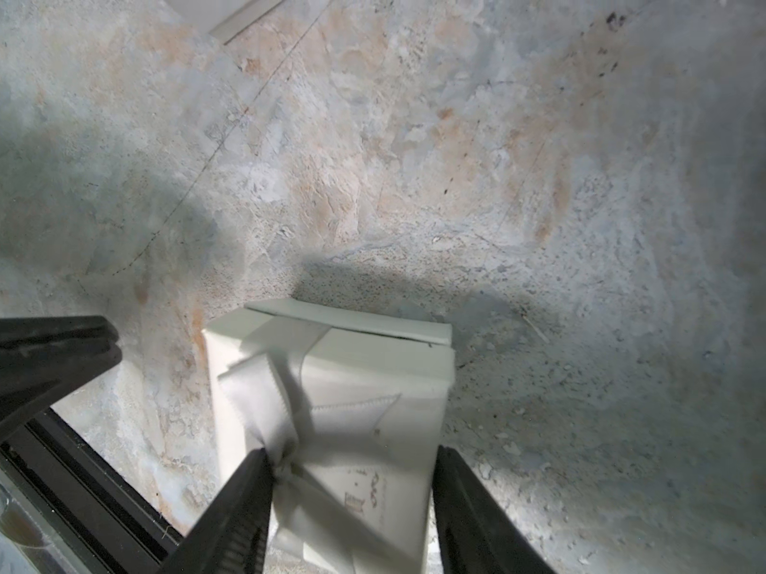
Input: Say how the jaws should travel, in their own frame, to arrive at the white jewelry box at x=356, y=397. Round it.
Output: right by 0 inches, then up by 1 inch, then forward by 0 inches
